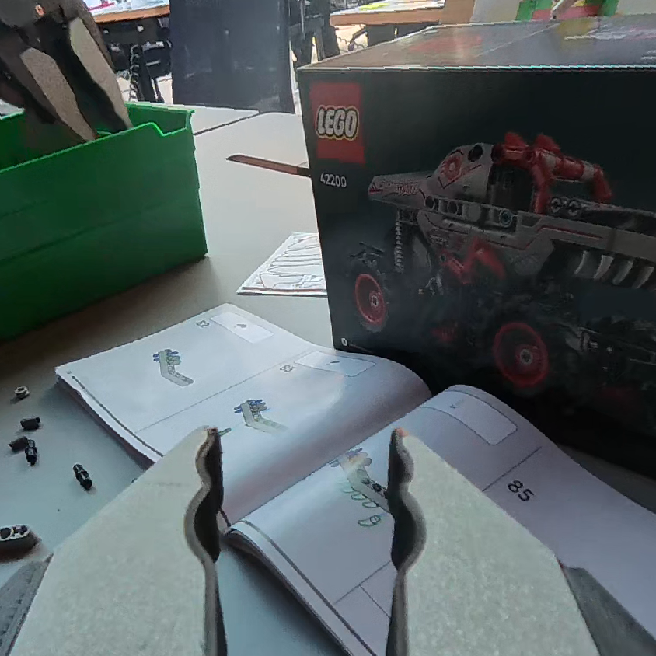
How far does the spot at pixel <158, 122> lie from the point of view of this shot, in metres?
The spot at pixel <158, 122> lies at roughly 0.540 m from the camera.
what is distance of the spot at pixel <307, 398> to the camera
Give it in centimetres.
The spot at pixel <307, 398> is at a depth of 31.2 cm.
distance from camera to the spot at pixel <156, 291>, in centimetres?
The camera sees the spot at pixel <156, 291> at a depth of 49.1 cm.
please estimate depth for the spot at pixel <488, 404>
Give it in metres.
The depth of the spot at pixel <488, 404> is 0.274 m.
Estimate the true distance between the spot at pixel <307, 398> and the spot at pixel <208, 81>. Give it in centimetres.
Straight-line distance, the spot at pixel <307, 398> to the spot at pixel <208, 81>: 164.9 cm.
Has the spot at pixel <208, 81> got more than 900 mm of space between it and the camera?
Yep.
